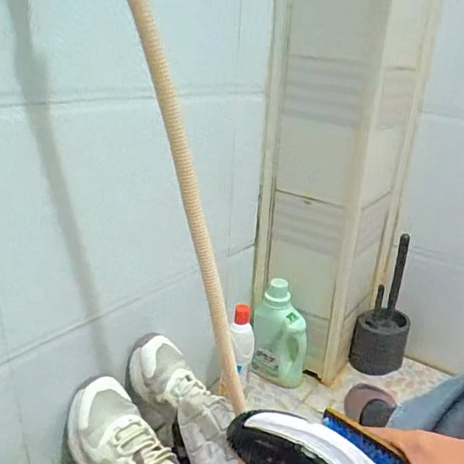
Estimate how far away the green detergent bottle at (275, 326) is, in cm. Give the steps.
Edge pixels: (282, 278), (280, 386)
True size across the view ~ 23.7 cm
Size in pixels = sqrt((282 - 280)**2 + (386 - 278)**2) = 108 px
Focal length ~ 500 px
Depth = focal length * true size / size in pixels = 500 * 23.7 / 108 = 109.7 cm
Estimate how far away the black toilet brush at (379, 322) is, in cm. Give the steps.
Edge pixels: (402, 233), (371, 375)
True size across the view ~ 34.1 cm
Size in pixels = sqrt((402 - 371)**2 + (375 - 233)**2) = 145 px
Depth = focal length * true size / size in pixels = 500 * 34.1 / 145 = 117.6 cm
